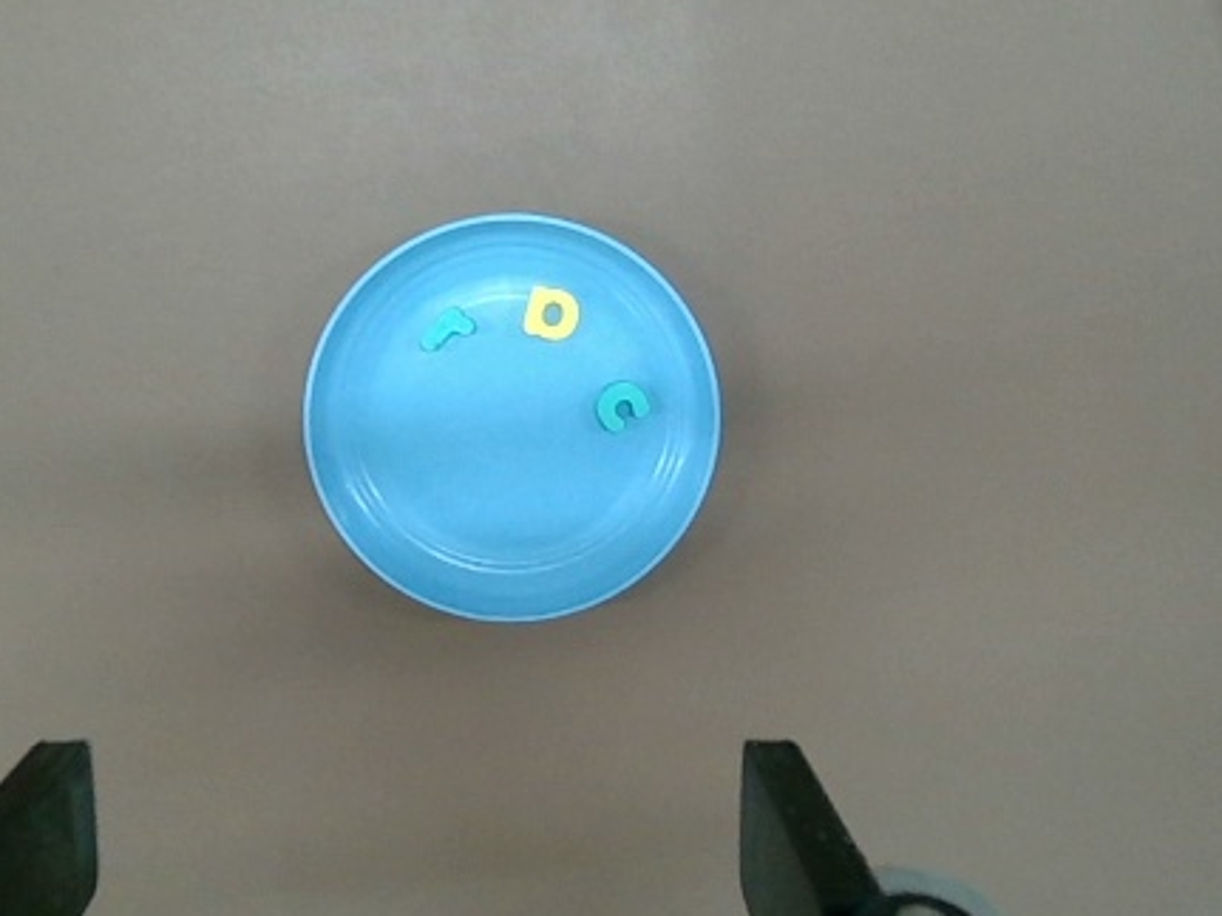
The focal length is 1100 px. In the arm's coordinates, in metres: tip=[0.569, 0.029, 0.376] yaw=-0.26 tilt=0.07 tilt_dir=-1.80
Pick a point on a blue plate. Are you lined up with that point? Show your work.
Blue plate: pixel (511, 387)
Where the gripper would land: (468, 355)
Gap right in the image ≈ 0.021 m
Gap up in the image ≈ -0.015 m
Image right, in the arm's axes = (cos(yaw), sin(yaw)) = (cos(-0.26), sin(-0.26)) = (0.966, -0.257)
Image up, in the arm's axes = (-sin(yaw), cos(yaw)) = (0.257, 0.966)
Move = gap right × image right + gap up × image up = 0.021 × (0.966, -0.257) + (-0.015) × (0.257, 0.966) = (0.016, -0.020) m
New position = tip + move = (0.569, 0.029) + (0.016, -0.020) = (0.585, 0.009) m
Length of the move = √(0.016² + (-0.020)²) = 0.026 m
Lined up (within 0.02 m)? 0.026 ≥ 0.02, so no
